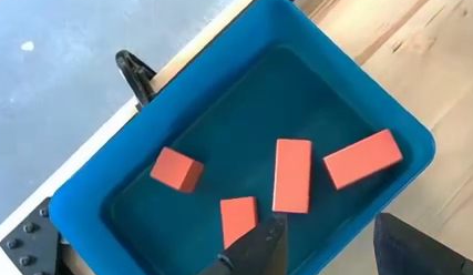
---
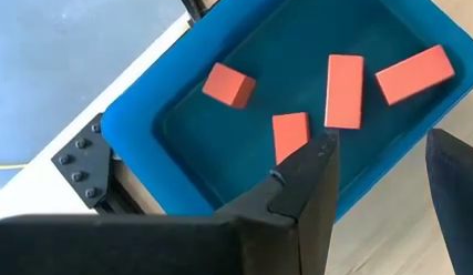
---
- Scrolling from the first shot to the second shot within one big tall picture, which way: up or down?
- Down.
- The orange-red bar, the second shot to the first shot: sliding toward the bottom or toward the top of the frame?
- Toward the bottom.
